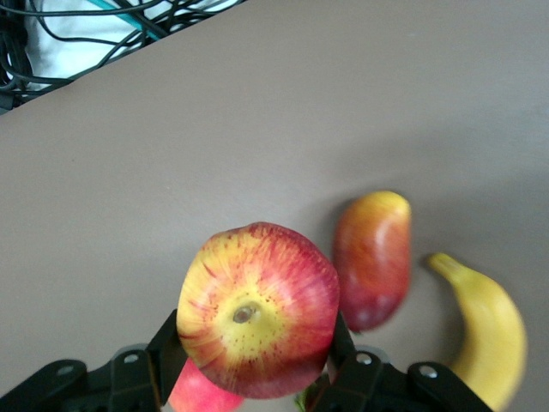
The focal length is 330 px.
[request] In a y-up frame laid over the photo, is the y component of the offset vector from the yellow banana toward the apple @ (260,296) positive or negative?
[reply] positive
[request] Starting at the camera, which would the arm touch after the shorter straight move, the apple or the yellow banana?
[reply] the apple
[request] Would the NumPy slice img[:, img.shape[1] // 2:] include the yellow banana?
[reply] yes
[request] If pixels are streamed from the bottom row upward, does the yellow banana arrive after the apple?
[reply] no
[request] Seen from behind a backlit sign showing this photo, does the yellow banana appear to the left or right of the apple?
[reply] left
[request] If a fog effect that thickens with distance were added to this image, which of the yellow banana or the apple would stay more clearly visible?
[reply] the apple
